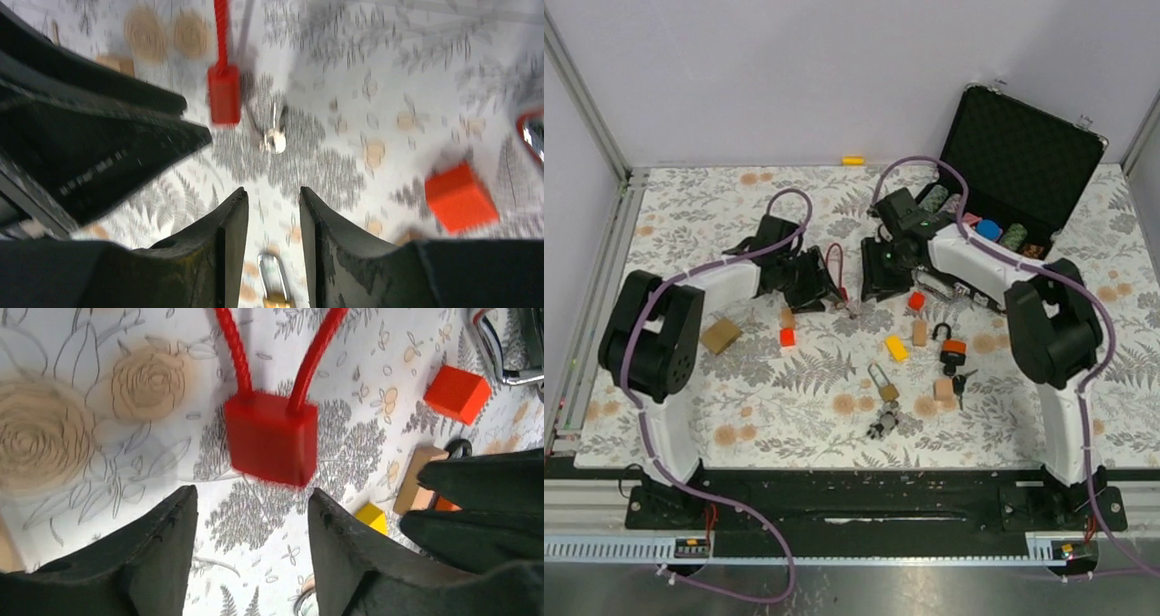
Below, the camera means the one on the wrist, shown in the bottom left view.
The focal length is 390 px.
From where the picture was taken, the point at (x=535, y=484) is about 6.3 inches away.
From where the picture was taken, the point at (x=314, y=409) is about 5.6 inches away.
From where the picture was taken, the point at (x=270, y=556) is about 8.7 inches away.
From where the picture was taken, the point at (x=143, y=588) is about 3.1 inches away.
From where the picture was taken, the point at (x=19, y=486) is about 4.7 inches away.
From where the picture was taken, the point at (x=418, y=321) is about 8.0 inches away.
